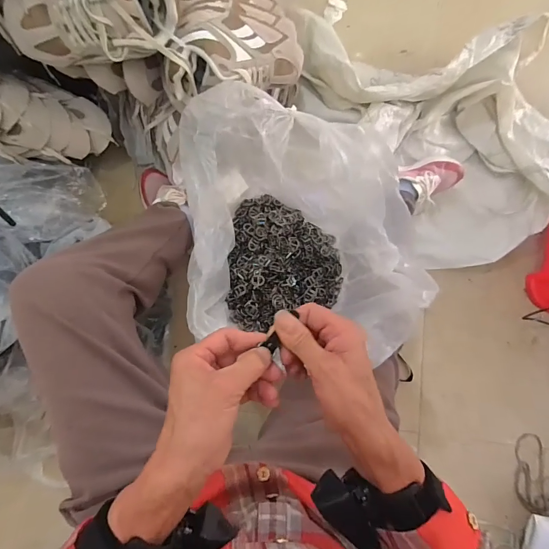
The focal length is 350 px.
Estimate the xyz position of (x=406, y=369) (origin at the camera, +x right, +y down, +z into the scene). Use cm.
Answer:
(31.5, 22.8, 84.3)

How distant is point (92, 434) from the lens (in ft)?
1.326

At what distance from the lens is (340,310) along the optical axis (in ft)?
1.936

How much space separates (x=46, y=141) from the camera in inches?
26.10

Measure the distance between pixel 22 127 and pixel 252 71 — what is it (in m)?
0.423

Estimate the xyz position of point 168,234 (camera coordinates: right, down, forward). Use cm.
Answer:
(-20.1, -7.4, 66.0)

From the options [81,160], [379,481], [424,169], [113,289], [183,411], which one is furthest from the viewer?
[424,169]

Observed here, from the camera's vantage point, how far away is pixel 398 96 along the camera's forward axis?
2.632 ft

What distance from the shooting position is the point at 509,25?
2.830ft

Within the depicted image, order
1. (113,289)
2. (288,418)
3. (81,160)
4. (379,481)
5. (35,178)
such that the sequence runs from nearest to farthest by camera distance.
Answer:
1. (379,481)
2. (113,289)
3. (288,418)
4. (35,178)
5. (81,160)

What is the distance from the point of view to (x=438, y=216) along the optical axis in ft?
2.967

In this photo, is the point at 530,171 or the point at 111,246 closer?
the point at 111,246

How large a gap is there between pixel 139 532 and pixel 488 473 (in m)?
0.918

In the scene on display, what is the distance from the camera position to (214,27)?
0.537 metres

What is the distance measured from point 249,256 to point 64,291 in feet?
0.897

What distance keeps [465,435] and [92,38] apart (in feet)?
3.593

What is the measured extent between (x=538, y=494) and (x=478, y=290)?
0.501 m

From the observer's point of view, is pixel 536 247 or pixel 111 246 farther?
pixel 536 247

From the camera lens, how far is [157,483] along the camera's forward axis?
225mm

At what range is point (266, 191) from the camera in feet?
1.999

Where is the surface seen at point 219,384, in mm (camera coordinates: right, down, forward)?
(-40, 80, 250)

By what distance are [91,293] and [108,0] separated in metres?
0.381

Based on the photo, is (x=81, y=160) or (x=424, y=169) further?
(x=424, y=169)
